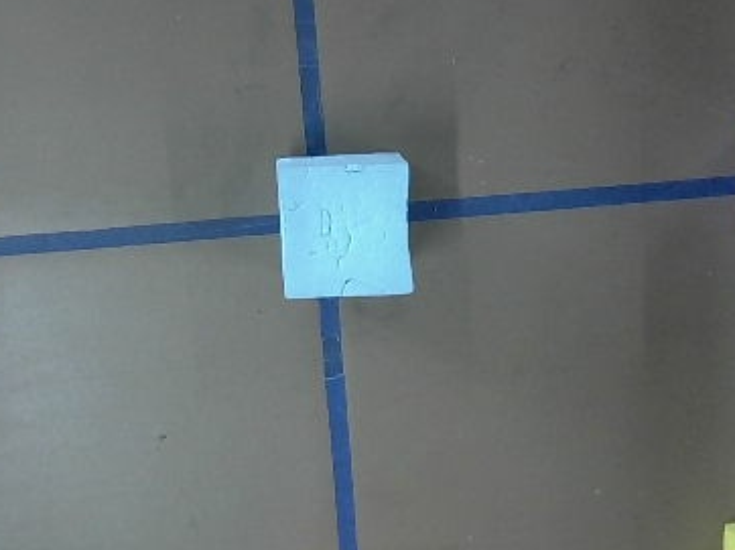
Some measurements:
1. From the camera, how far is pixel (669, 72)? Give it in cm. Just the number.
47.3
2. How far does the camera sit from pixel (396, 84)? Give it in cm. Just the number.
46.6
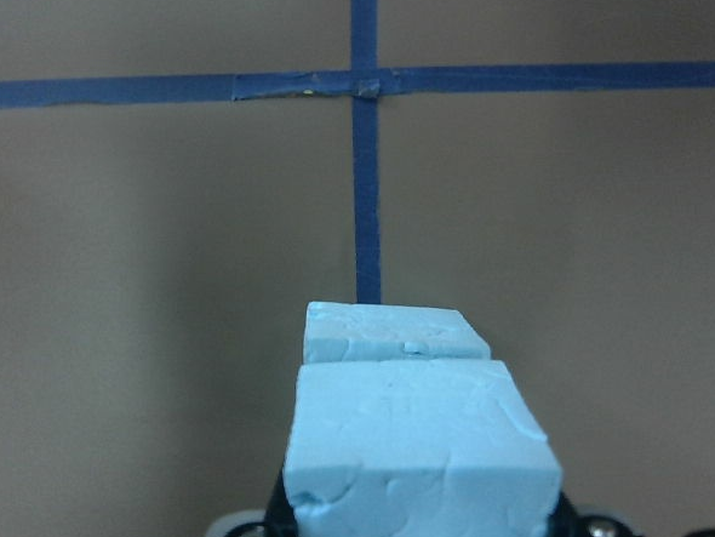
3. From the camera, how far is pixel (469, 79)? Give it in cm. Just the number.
21.8
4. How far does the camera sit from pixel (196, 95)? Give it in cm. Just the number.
21.6
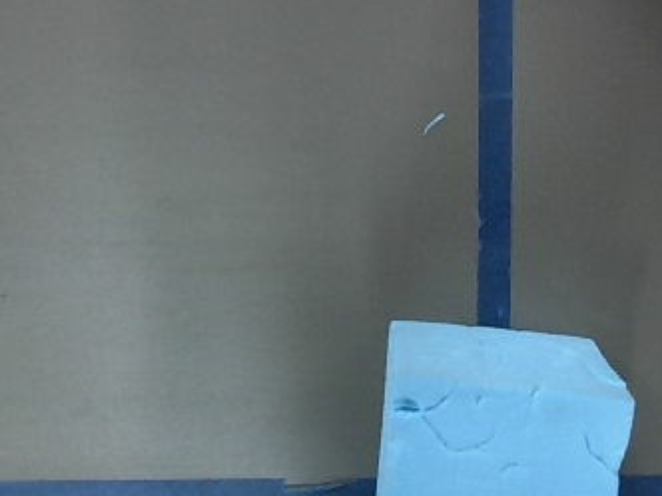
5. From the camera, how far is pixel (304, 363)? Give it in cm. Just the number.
28.0
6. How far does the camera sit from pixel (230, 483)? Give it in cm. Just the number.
28.8
